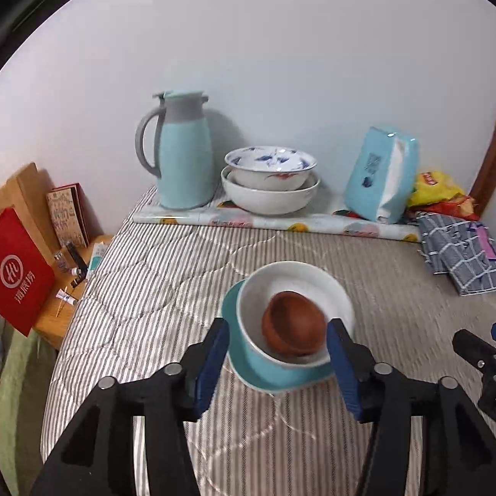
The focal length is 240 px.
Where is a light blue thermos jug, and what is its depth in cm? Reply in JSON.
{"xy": [184, 171], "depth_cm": 40.1}
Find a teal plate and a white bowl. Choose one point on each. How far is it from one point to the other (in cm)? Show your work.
Teal plate: at (257, 372), depth: about 24.1 cm
White bowl: at (263, 202), depth: about 39.6 cm
Offset across the image: about 22.6 cm
Depth offset = 39.6 - 24.1 = 15.5 cm
Distance = sqrt(offset across the image^2 + depth offset^2) = sqrt(22.6^2 + 15.5^2) = 27.4 cm
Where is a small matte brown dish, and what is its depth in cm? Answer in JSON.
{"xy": [293, 322], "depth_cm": 25.1}
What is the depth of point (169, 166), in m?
0.385
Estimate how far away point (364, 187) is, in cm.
44.7
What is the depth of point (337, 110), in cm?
44.2
